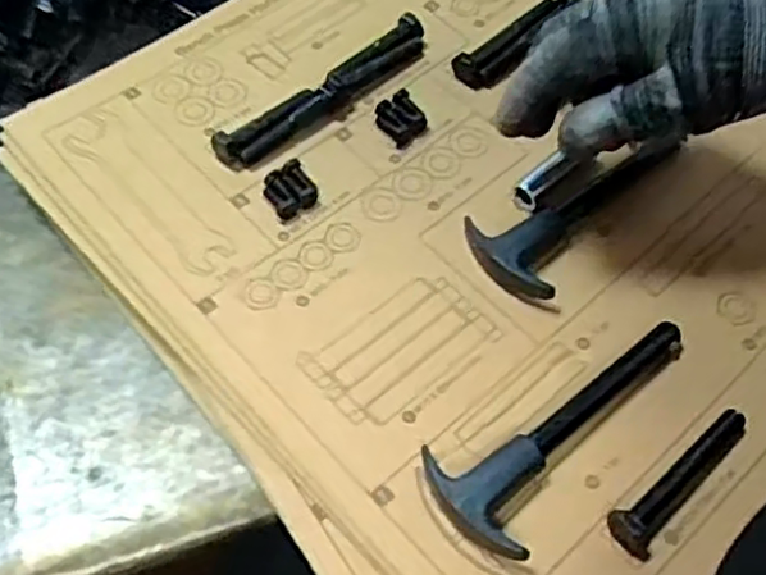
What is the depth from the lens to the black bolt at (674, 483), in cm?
34.8
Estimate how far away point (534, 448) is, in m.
0.348
